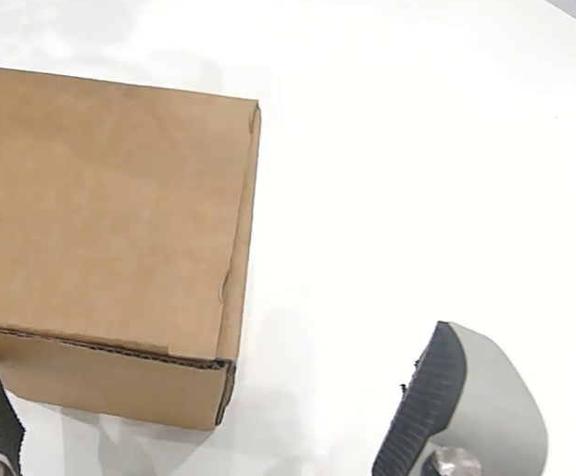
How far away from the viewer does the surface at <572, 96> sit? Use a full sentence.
The surface at <572, 96> has a depth from the camera of 30.2cm.
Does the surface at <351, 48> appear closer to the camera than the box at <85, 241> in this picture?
No
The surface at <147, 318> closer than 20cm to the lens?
Yes
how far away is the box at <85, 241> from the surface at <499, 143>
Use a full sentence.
The straight-line distance between the surface at <499, 143> and the box at <85, 241> is 23.8cm.
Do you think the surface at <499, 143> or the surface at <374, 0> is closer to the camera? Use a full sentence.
Between the surface at <499, 143> and the surface at <374, 0>, the lens is nearest to the surface at <499, 143>.
